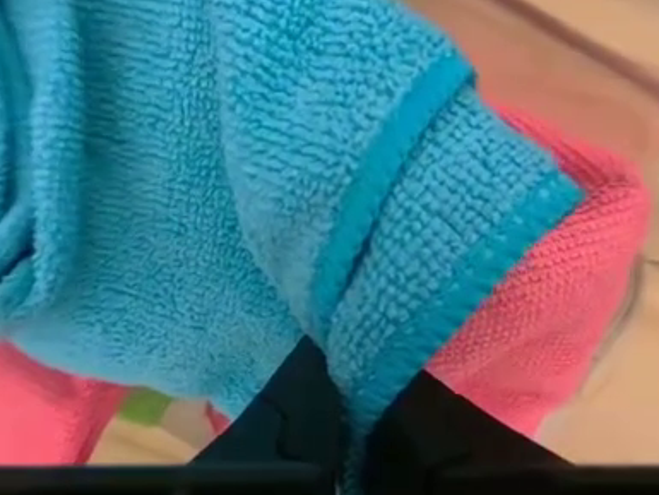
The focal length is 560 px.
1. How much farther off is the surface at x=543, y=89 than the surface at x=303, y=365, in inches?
Estimated 3.6 in.
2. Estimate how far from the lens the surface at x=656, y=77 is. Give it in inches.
Roughly 6.8 in from the viewpoint.
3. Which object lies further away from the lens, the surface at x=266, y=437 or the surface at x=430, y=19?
The farther one is the surface at x=430, y=19.
